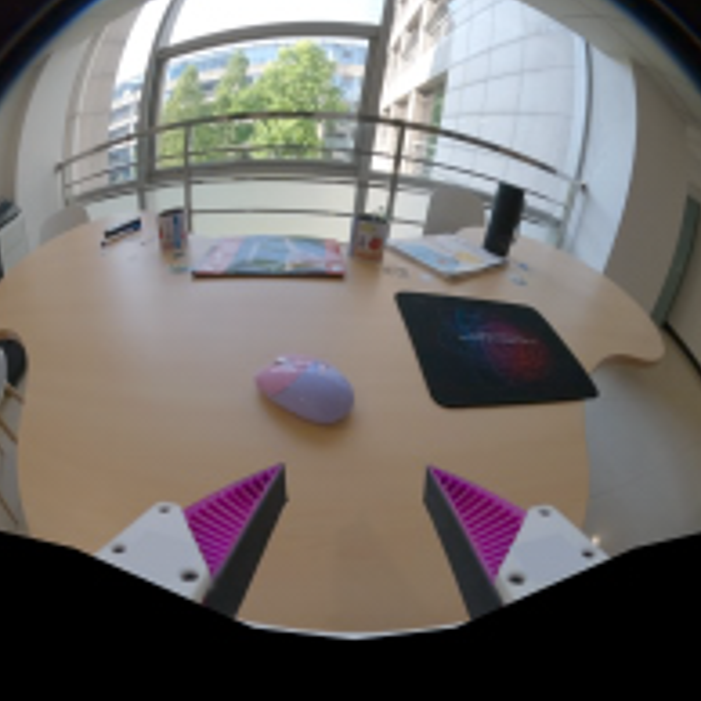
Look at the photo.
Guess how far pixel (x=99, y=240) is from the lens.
67.3 cm.

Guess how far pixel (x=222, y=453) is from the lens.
25.4 cm.

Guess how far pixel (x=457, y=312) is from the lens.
49.1 cm.

